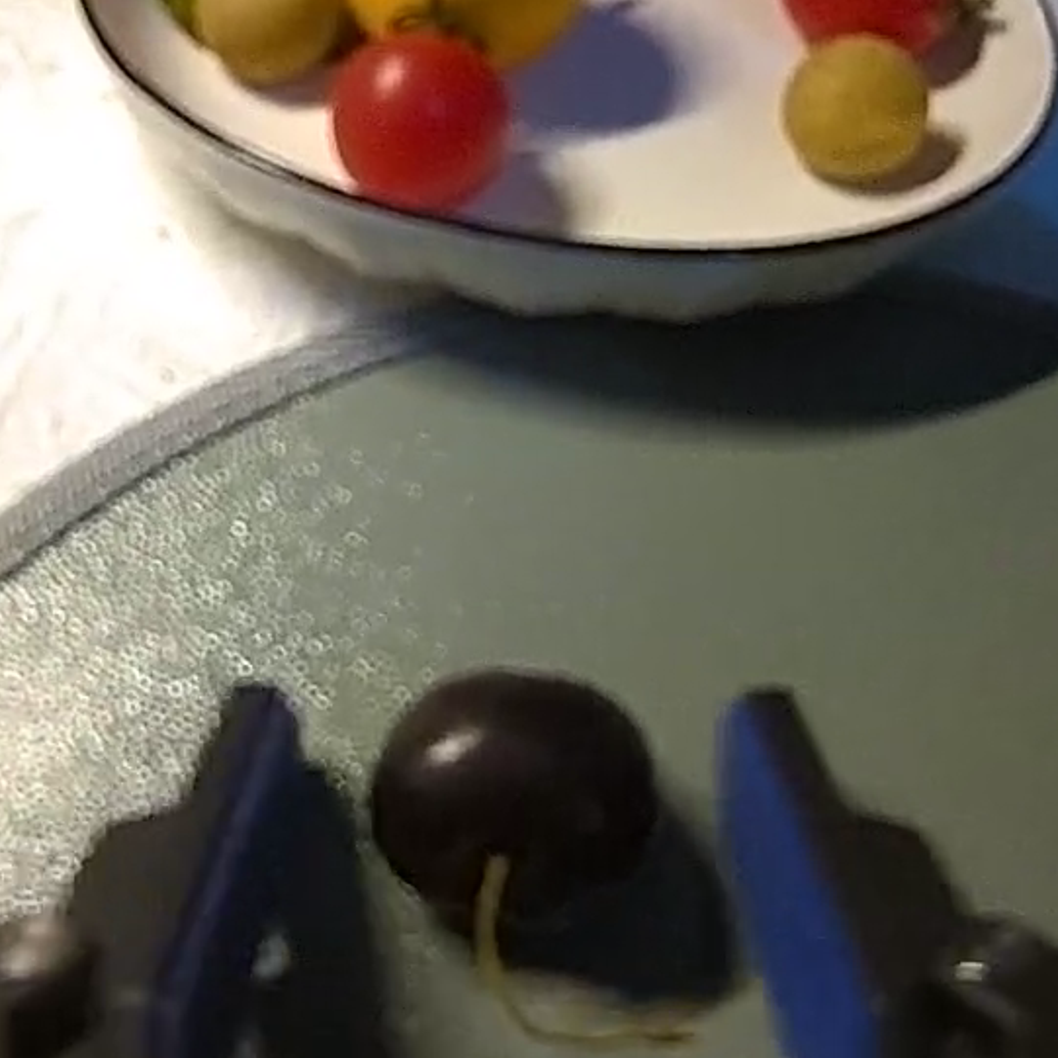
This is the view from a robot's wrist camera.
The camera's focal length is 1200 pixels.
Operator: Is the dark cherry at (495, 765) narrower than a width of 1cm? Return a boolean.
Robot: false
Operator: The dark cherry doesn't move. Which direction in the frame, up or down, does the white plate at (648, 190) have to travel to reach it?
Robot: down
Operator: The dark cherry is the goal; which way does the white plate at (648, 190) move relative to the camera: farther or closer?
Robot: closer
